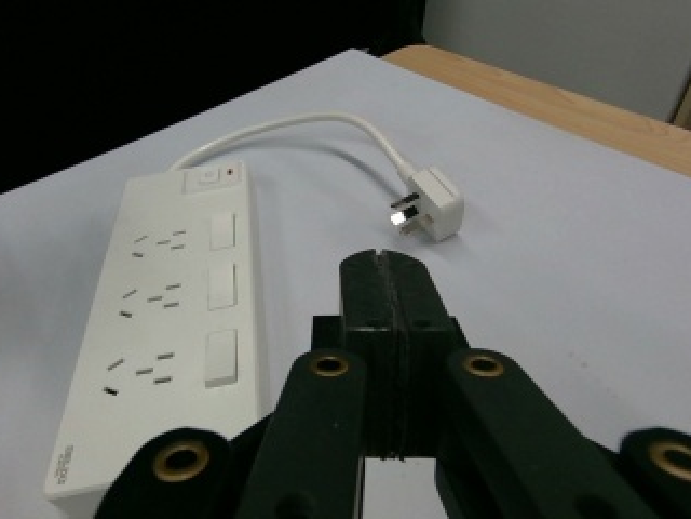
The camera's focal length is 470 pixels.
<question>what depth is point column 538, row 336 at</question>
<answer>23.2 centimeters</answer>
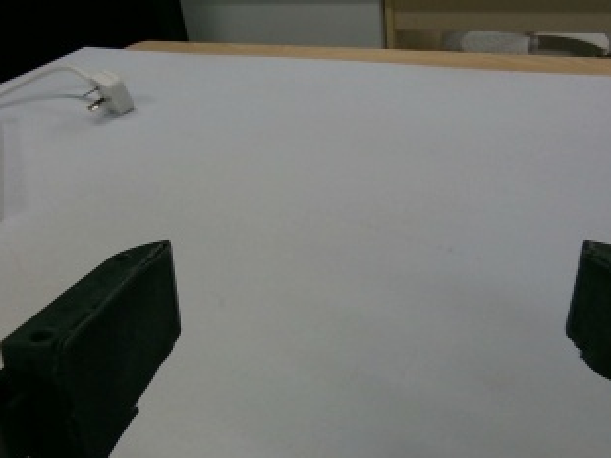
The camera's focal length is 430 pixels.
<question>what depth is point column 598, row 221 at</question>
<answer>20.6 centimeters</answer>
